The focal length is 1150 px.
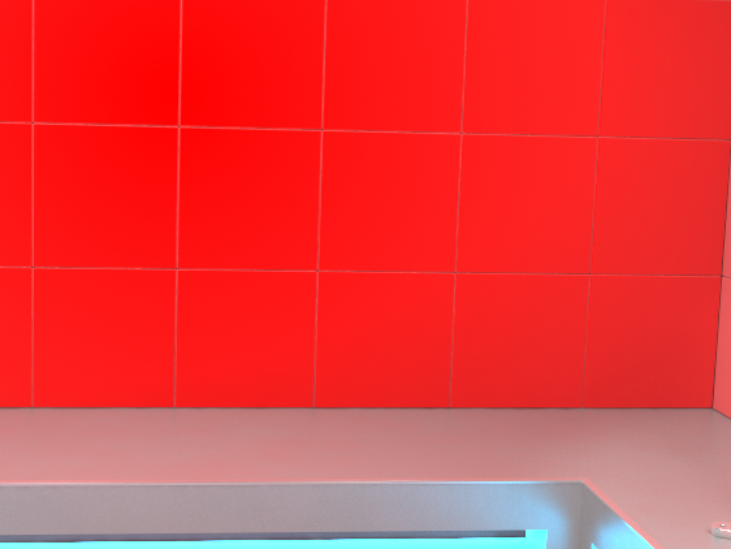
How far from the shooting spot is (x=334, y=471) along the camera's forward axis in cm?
349

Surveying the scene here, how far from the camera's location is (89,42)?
3.85 m

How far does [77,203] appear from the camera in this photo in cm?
393

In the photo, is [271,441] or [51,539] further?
[271,441]

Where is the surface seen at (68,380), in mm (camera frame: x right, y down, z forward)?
(-1047, 374, 4017)

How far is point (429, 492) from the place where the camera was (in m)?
3.45

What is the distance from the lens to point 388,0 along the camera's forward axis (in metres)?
4.00

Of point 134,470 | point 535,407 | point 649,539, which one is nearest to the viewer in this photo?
point 649,539

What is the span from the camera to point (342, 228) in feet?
13.4

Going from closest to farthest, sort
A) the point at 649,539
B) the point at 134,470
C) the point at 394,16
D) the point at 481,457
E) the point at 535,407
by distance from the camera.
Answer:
the point at 649,539, the point at 134,470, the point at 481,457, the point at 394,16, the point at 535,407

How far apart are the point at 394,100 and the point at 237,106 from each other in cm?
55

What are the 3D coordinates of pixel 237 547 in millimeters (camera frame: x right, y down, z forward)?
(-391, 827, 3522)

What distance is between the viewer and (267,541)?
3.58 meters

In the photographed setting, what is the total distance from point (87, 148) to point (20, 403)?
929 millimetres

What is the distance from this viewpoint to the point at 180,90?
12.9 ft

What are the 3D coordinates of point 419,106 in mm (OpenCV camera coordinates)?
(189, -595, 4073)

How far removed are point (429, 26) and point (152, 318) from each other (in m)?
1.41

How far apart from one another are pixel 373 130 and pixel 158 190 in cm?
79

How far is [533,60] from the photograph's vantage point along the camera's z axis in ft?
13.5

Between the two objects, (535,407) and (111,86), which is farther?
(535,407)

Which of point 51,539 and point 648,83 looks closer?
point 51,539

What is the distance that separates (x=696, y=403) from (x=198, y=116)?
2.13 metres

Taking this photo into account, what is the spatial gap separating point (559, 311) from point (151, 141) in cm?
160
